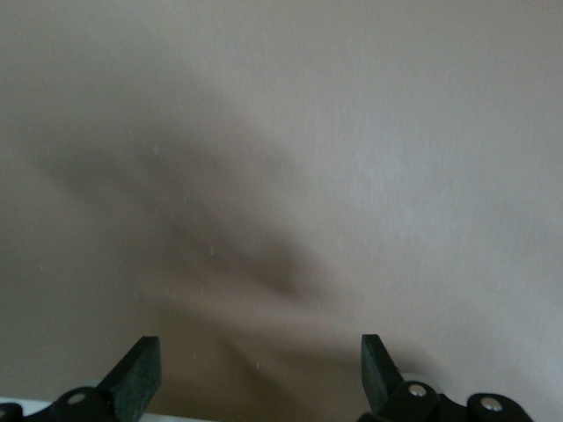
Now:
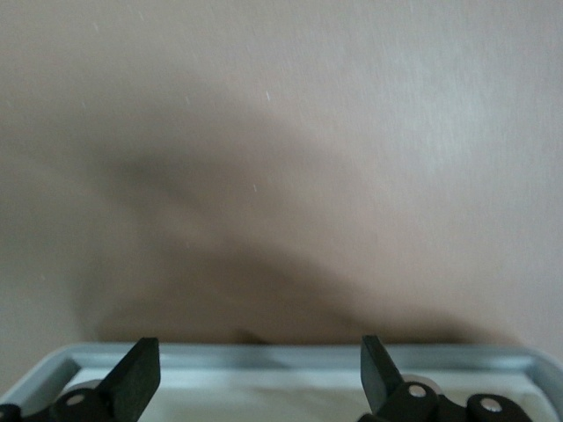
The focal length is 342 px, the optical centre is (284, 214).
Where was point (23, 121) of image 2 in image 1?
[52, 341]
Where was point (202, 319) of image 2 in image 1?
out of view
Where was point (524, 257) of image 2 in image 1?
out of view
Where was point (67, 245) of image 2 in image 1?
out of view
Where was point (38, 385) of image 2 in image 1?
out of view
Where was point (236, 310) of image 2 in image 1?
out of view
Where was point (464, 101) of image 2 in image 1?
hidden
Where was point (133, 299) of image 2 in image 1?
out of view
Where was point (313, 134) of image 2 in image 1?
[285, 393]
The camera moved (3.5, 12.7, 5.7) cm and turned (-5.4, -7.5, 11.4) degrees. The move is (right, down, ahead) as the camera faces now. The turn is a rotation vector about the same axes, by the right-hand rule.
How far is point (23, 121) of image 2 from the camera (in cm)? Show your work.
Same point in image 1: (52, 341)
Lens distortion: small
With the camera's turn undone = (52, 341) rotated by (5.4, 7.5, -11.4) degrees = (141, 333)
Shift in y = 333 − 121 = 212 px
Pixels from centre = 333 − 214 = 119 px
Depth = (focal length × move down − pixels from centre × move ahead) / shift = (342 × 12.7 − 119 × 5.7) / 212 = (4343.4 − 678.3) / 212 = 3665.1 / 212 = 17.3 cm
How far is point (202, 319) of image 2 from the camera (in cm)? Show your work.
Same point in image 1: out of view, so can't triangulate
Depth by eye ≈ 19.9 cm
